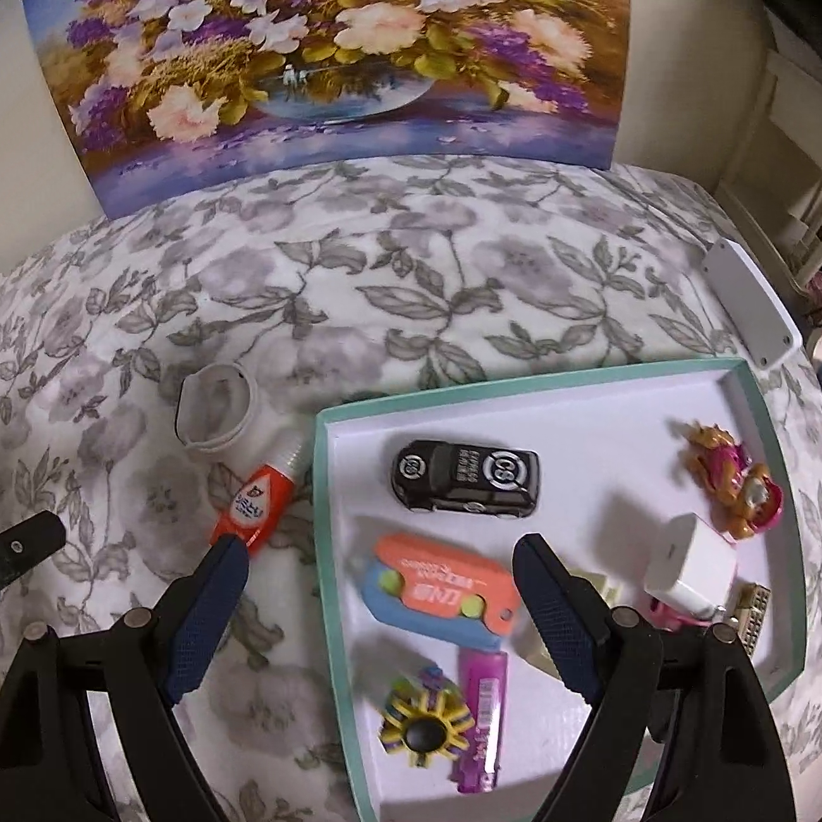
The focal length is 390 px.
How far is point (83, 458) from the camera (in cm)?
22.4
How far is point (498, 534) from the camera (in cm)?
18.3
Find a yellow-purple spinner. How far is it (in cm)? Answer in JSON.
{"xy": [424, 718], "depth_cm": 12.0}
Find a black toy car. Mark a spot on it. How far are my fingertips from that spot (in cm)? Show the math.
Where the fingertips would meet: at (380, 541), depth: about 12.9 cm
Black toy car: at (465, 484), depth: about 16.6 cm
Forward = object depth - fingertip depth = 16.6 - 12.9 = 3.7 cm
Right of the fingertips: about 3.8 cm
Down from the fingertips: about -1.5 cm
Total distance = sqrt(forward^2 + right^2 + down^2) = sqrt(3.7^2 + 3.8^2 + (-1.5)^2) = 5.5 cm
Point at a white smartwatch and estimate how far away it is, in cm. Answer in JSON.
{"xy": [215, 408], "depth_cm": 22.6}
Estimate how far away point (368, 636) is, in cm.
17.1
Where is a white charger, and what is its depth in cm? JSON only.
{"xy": [690, 563], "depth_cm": 12.5}
